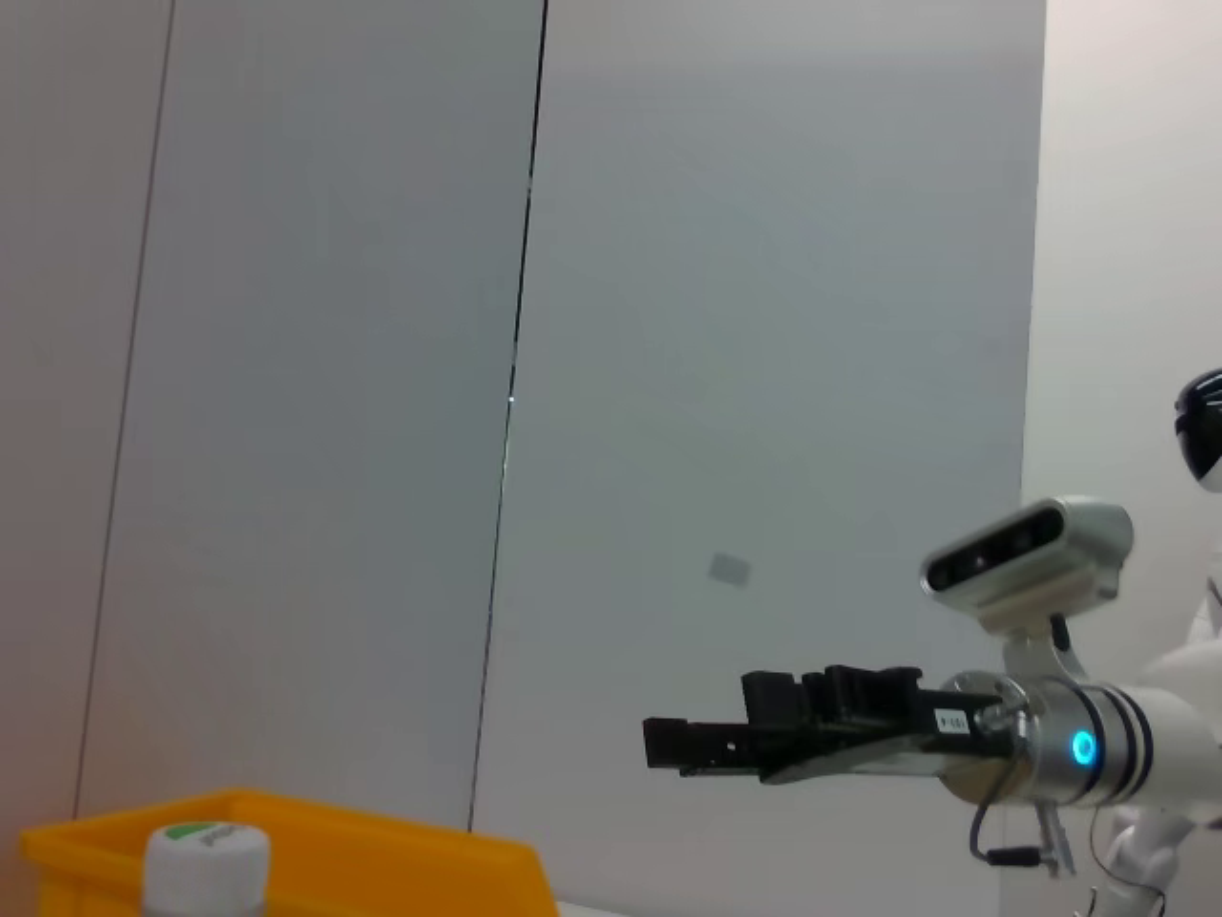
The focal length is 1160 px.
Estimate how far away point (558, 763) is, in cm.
91.9
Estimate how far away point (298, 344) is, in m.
0.72
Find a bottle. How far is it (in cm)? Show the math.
Pixel: (205, 868)
Endpoints: (144, 869), (268, 869)
Size in pixels = 268 - 144 = 124 px
True size ≈ 3.1 cm
Depth = focal length × true size / size in pixels = 1160 × 3.1 / 124 = 29.0 cm
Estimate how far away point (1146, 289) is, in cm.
256.3
